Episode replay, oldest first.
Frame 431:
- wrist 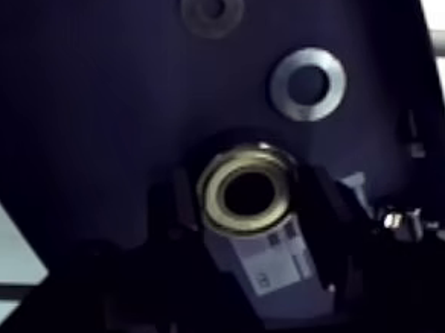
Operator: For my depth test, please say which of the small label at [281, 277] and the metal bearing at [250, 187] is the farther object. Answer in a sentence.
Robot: The small label is further away.
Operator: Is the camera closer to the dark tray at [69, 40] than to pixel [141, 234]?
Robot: Yes.
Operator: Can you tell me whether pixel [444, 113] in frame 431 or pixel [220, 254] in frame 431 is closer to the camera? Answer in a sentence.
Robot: Pretty sure it's pixel [444, 113] in frame 431.
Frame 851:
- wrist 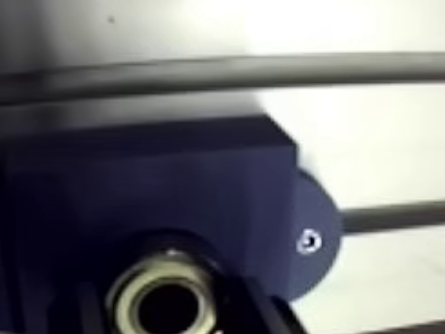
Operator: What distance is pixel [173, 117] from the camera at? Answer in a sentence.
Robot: That's 19.3 cm.
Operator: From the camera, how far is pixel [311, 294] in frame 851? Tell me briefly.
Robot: Approximately 23.0 cm.
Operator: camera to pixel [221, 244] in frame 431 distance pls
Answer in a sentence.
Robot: It's roughly 20.0 cm from the lens.
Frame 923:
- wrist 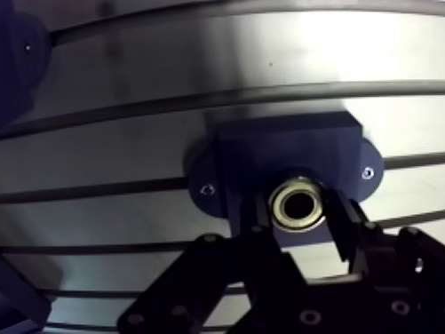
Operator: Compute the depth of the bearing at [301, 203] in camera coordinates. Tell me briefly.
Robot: Roughly 18.1 cm from the viewpoint.
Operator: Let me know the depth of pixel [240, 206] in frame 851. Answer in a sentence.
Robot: It's 18.3 cm away.
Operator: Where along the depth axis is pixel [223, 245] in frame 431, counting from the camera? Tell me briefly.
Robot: 20.0 cm.
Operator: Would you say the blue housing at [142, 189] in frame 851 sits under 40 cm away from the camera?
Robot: Yes.
